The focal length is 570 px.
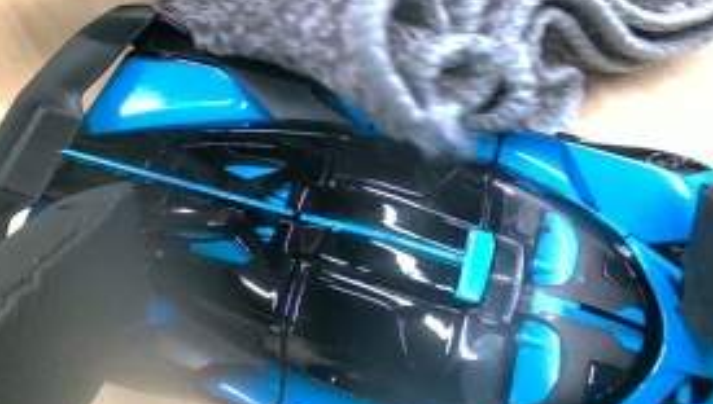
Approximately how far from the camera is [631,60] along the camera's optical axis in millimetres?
120

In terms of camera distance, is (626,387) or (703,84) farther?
(703,84)

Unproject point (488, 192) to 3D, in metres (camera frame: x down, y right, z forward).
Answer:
(-0.002, 0.023, 0.097)

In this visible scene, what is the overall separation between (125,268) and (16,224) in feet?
0.12

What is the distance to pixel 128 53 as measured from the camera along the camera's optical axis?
0.11 m

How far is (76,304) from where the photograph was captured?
6.8 centimetres

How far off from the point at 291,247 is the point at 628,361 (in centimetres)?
5.7

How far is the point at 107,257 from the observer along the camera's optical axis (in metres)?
0.07

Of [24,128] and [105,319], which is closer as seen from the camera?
[105,319]

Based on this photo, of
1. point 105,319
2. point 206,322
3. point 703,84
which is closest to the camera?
point 105,319

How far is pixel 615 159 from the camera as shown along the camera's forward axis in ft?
0.33

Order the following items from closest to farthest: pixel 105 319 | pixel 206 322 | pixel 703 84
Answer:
pixel 105 319 → pixel 206 322 → pixel 703 84

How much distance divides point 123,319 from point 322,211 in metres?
0.03

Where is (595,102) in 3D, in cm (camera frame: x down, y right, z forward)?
(-2.4, 5.8, 13.4)

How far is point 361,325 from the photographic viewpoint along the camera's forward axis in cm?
8.9

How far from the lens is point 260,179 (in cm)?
10.0

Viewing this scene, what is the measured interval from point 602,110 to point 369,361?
8.6cm

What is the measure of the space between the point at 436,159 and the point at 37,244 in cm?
6.2

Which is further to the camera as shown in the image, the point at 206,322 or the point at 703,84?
the point at 703,84

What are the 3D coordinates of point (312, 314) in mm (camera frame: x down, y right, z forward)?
(18, -7, 90)

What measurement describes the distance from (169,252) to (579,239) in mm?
71

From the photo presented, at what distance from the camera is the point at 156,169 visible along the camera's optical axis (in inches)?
4.04

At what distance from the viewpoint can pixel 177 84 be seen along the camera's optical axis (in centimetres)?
10.9
